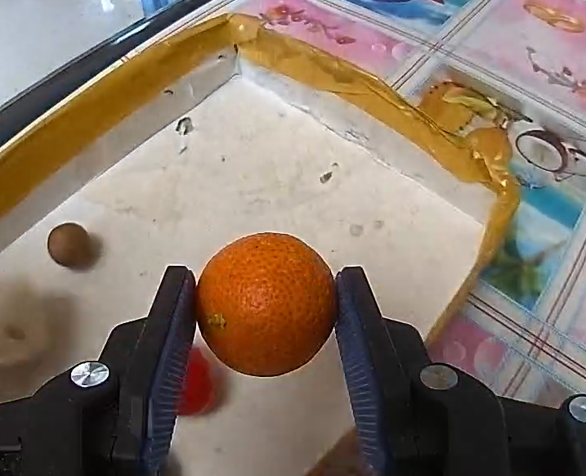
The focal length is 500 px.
Q: Straight-line distance, the point at column 266, row 304 to the brown ball at column 67, row 243 in millimeters?
A: 145 mm
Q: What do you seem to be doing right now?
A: I seem to be gripping an orange fruit between my two black fingers, either picking it up from or placing it into the shallow box.
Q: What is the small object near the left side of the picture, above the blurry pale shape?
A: It is a small, round, brown ball-like object.
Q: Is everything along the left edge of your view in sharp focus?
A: No, the pale object near the lower left edge is blurry.
Q: Could you estimate how far the brown ball at column 67, row 243 is from the camera in millimeters?
A: 213 mm
